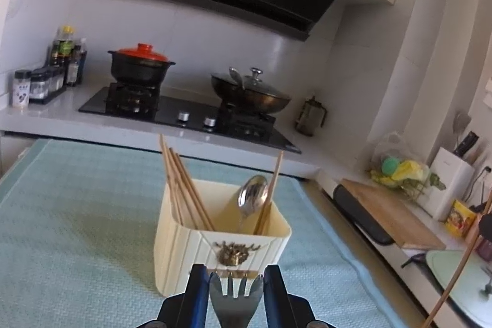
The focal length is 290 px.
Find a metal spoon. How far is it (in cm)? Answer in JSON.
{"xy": [252, 192], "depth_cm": 44.3}
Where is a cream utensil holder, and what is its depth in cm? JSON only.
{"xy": [220, 243], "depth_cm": 33.3}
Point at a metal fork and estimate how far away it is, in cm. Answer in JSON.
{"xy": [234, 324], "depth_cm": 11.0}
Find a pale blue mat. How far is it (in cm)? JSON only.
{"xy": [51, 264], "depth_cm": 34.1}
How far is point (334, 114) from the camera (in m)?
1.212
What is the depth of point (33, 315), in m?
0.267
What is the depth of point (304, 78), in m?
1.326
